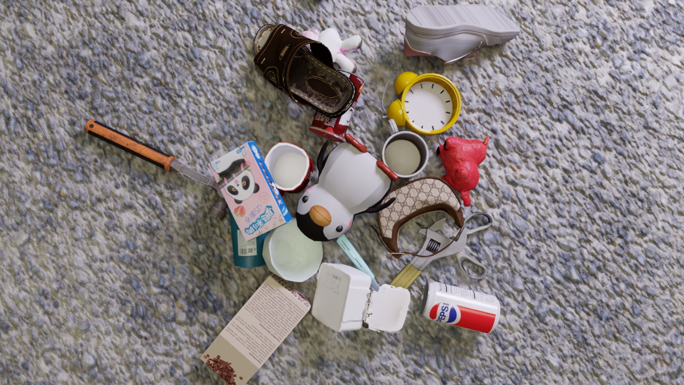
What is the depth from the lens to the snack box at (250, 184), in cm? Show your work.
Opposite edges: (229, 151), (269, 231)
True size across the view ≈ 15.4 cm
Size in the image = √((269 − 229)² + (231 − 151)²) = 89 px
Focal length ≈ 490 px
Depth = focal length × true size ÷ size in the image = 490 × 15.4 ÷ 89 = 84.8 cm
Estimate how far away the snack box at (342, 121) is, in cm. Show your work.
Opposite edges: (347, 72), (326, 138)
True size across the view ≈ 13.1 cm
Size in the image = √((347 − 326)² + (138 − 72)²) = 69 px
Depth = focal length × true size ÷ size in the image = 490 × 13.1 ÷ 69 = 93.0 cm
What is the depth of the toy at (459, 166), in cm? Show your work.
Opposite edges: (487, 135), (466, 206)
True size across the view ≈ 13.8 cm
Size in the image = √((487 − 466)² + (206 − 135)²) = 74 px
Depth = focal length × true size ÷ size in the image = 490 × 13.8 ÷ 74 = 91.4 cm
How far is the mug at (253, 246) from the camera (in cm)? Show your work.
Opposite edges: (231, 212), (236, 266)
True size across the view ≈ 10.1 cm
Size in the image = √((236 − 231)² + (266 − 212)²) = 54 px
Depth = focal length × true size ÷ size in the image = 490 × 10.1 ÷ 54 = 91.6 cm
